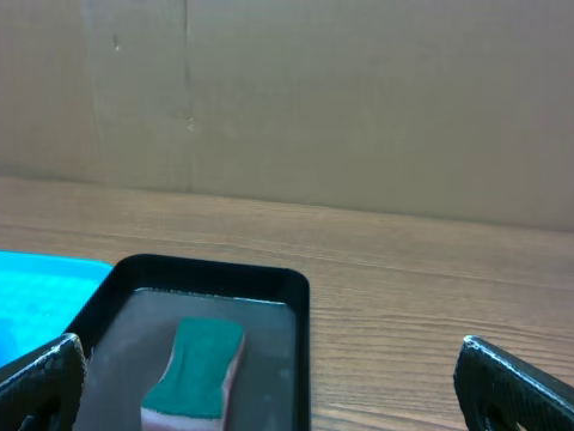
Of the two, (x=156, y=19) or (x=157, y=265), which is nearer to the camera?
(x=157, y=265)

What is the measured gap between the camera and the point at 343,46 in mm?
517

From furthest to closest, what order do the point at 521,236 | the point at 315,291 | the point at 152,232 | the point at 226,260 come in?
the point at 521,236, the point at 152,232, the point at 226,260, the point at 315,291

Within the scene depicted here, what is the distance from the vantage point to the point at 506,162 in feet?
1.896

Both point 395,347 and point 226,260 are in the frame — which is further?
point 226,260

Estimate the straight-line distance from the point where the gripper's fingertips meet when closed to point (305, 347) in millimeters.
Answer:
229

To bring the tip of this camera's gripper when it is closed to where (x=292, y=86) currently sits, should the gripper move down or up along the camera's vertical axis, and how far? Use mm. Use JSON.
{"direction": "up", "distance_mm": 215}

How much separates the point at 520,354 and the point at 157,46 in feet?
1.844

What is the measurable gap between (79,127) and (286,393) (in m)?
0.517

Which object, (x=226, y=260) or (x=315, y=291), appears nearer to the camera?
(x=315, y=291)

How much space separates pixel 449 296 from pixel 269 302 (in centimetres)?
20.3

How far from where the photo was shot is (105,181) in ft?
2.074

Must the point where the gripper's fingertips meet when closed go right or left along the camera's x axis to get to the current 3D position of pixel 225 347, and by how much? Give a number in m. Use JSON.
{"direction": "left", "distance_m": 0.043}

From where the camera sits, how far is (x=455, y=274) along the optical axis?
482mm

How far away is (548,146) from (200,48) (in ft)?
1.670

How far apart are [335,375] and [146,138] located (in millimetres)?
450

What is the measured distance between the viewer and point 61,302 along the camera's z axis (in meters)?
0.364

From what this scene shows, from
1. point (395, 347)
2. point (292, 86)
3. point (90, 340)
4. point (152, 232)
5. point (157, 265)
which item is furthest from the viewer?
point (292, 86)

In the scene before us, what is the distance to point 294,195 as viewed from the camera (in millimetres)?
623

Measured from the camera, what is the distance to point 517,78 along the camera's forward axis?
0.524 m

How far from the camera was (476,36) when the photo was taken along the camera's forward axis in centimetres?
50.4

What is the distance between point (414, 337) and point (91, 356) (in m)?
0.289

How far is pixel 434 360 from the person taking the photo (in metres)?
0.349

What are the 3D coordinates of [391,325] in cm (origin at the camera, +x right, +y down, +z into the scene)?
(10.2, 10.8, 38.6)

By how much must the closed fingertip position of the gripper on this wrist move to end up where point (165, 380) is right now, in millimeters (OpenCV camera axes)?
(-79, 79, 170)

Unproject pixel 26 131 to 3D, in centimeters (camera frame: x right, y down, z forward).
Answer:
(-42.0, -13.6, 60.1)

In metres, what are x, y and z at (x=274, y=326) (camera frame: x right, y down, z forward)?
(-0.012, 0.104, 0.365)
